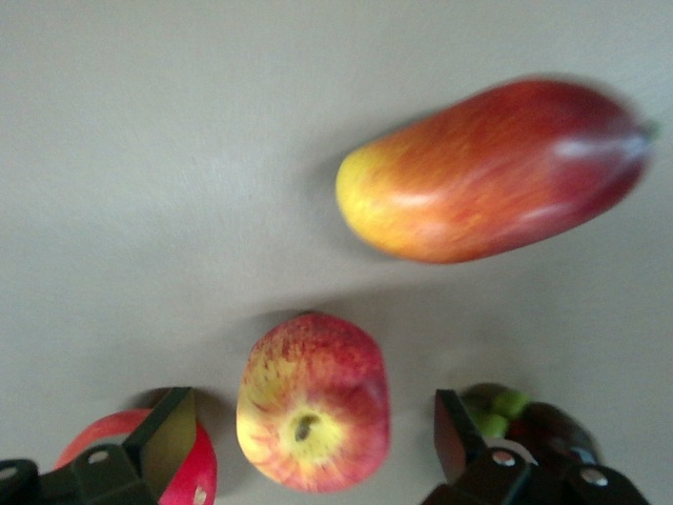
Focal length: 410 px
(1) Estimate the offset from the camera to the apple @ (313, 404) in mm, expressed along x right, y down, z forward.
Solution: (-10, 58, 160)
